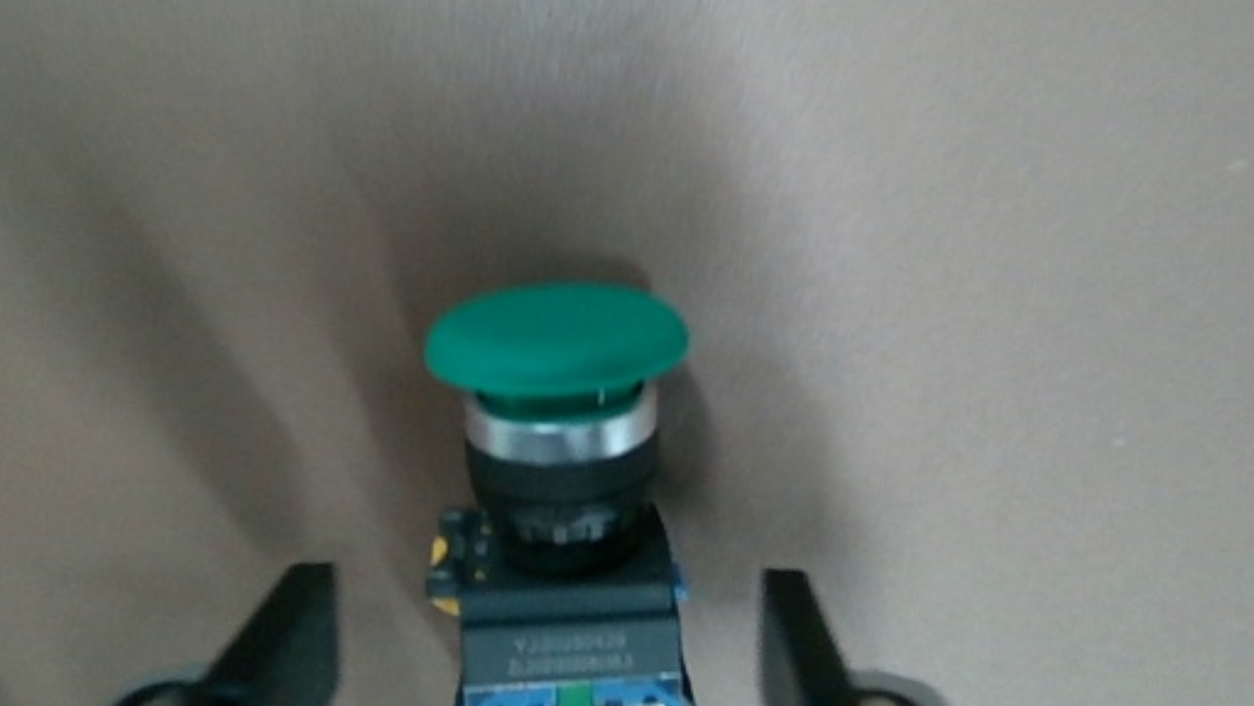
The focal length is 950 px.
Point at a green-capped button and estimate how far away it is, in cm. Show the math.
Pixel: (554, 349)
Edges: (427, 349), (687, 349)
Span in pixels = 687 − 427 = 260 px
Actual span ≈ 3.7 cm
Depth = focal length × actual span / span in pixels = 950 × 3.7 / 260 = 13.5 cm
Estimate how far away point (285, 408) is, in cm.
15.7
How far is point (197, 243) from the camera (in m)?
0.151
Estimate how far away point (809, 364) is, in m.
0.163
